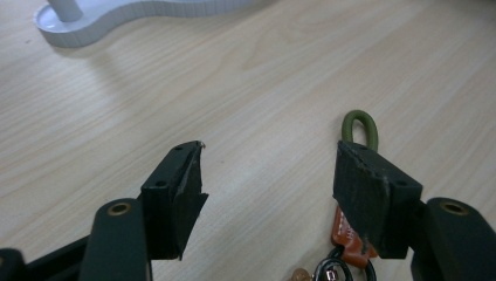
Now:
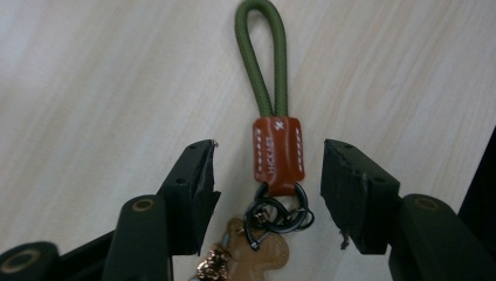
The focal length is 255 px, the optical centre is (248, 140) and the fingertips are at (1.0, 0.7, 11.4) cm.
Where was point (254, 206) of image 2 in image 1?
[326, 263]
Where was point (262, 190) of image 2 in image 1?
[337, 251]
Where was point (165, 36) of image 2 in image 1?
[286, 113]
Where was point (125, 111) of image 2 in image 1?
[239, 149]
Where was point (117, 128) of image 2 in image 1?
[228, 158]
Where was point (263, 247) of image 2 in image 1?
out of view
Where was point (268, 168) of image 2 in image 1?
[348, 233]
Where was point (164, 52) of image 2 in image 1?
[282, 122]
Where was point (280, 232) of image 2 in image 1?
out of view
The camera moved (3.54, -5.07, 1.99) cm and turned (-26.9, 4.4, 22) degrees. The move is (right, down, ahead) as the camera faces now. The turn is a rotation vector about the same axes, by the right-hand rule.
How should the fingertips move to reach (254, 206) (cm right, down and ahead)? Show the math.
In image 1: (326, 263)
Lens distortion: small
Corrected for the turn = (326, 263) rotated by (26.9, -4.4, -22) degrees = (315, 106)
Disparity in y = 106 − 206 = -100 px
Pixels from centre = 106 − 140 = -34 px
Depth = (focal length × move down − pixels from centre × move ahead) ÷ disparity = (255 × (-5.07) − (-34) × 1.99) ÷ (-100) = (-1292.85 − (-67.66)) ÷ (-100) = -1225.19 ÷ (-100) = 12.3 cm
Right of the camera = (x − centre x) × depth ÷ focal length = (254 − 248) × 12.3 ÷ 255 = 0.3 cm
Down from the camera = (y − centre y) × depth ÷ focal length = (206 − 140) × 12.3 ÷ 255 = 3.2 cm
From the fingertips = (right, down, depth) − fingertips = (0.3, 3.2, 12.3) − (1.0, 0.7, 11.4) = (-0.7, 2.5, 0.9) cm
Between the fingers? no
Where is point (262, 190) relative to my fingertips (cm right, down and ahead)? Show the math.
In image 1: (337, 251)
Lens distortion: small
Corrected for the turn = (337, 251) rotated by (26.9, -4.4, -22) degrees = (322, 93)
Disparity in y = 93 − 190 = -97 px
Pixels from centre = 93 − 140 = -47 px
Depth = (focal length × move down − pixels from centre × move ahead) ÷ disparity = (255 × (-5.07) − (-47) × 1.99) ÷ (-97) = (-1292.85 − (-93.53)) ÷ (-97) = -1199.32 ÷ (-97) = 12.4 cm
Right of the camera = (x − centre x) × depth ÷ focal length = (262 − 248) × 12.4 ÷ 255 = 0.7 cm
Down from the camera = (y − centre y) × depth ÷ focal length = (190 − 140) × 12.4 ÷ 255 = 2.4 cm
From the fingertips = (right, down, depth) − fingertips = (0.7, 2.4, 12.4) − (1.0, 0.7, 11.4) = (-0.3, 1.7, 1.0) cm
Between the fingers? no
